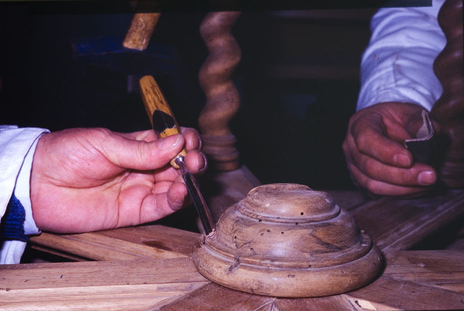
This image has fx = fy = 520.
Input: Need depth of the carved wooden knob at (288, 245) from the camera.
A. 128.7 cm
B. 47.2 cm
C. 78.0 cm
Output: B. 47.2 cm
